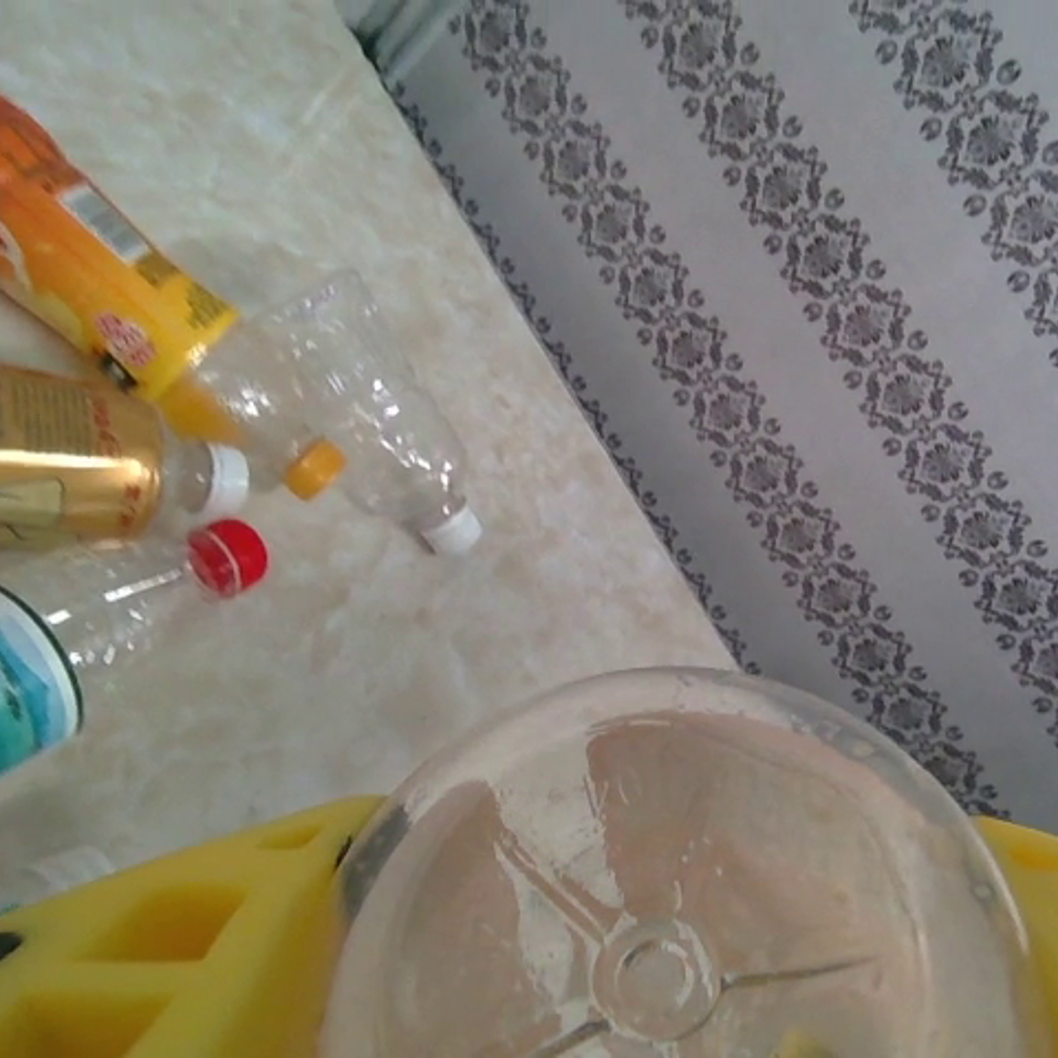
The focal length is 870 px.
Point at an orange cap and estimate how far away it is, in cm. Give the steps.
Pixel: (320, 461)
Endpoints: (295, 492), (336, 446)
Apparent size = sqrt((336 - 295)^2 + (492 - 446)^2) = 62 px
Actual size ≈ 3.0 cm
Depth = focal length * actual size / apparent size = 870 * 3.0 / 62 = 42.1 cm
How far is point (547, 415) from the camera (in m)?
0.65
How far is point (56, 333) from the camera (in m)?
0.39
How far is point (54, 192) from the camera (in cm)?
34.7
